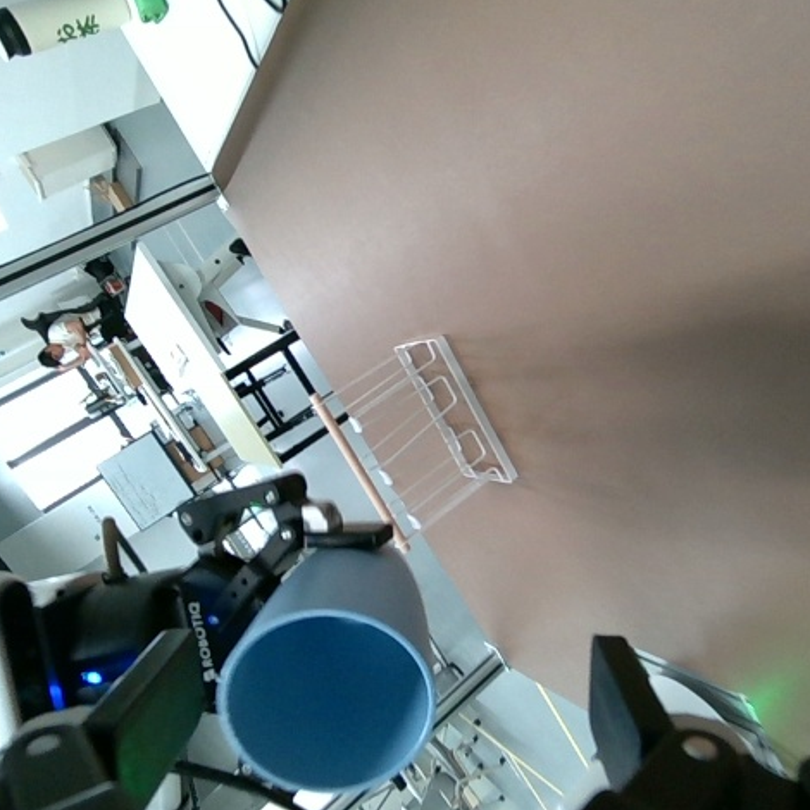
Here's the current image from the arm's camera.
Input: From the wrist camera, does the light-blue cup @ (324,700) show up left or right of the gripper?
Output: left
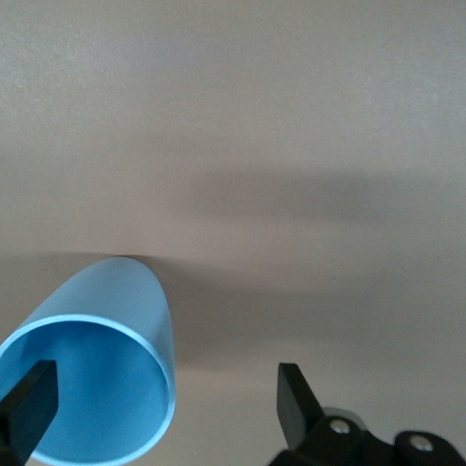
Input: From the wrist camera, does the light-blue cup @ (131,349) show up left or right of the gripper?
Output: left
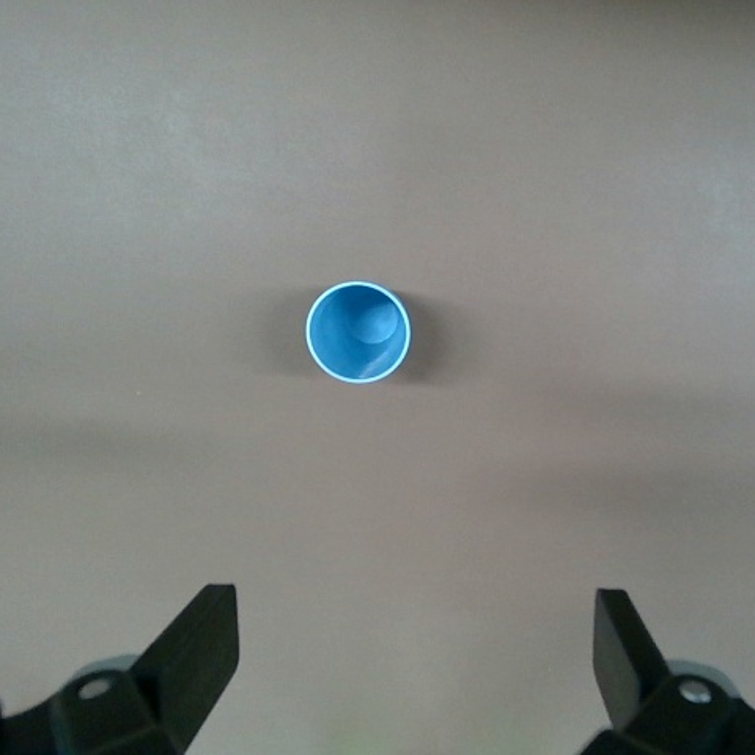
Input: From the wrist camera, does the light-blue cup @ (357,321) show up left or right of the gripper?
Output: left
